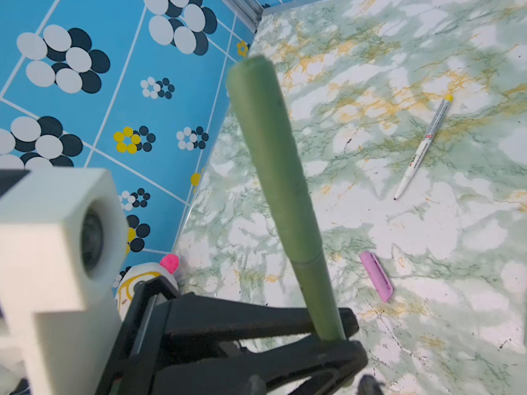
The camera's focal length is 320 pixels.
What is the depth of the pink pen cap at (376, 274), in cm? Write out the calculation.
Real size ≈ 5.5 cm
Edge pixels: (364, 252), (389, 297)
Size in pixels = sqrt((389 - 364)^2 + (297 - 252)^2) = 51 px
Distance from the camera = focal length * real size / size in pixels = 320 * 5.5 / 51 = 34.5 cm
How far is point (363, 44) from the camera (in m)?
0.490
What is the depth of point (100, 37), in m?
0.543
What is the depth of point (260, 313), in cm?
14.1
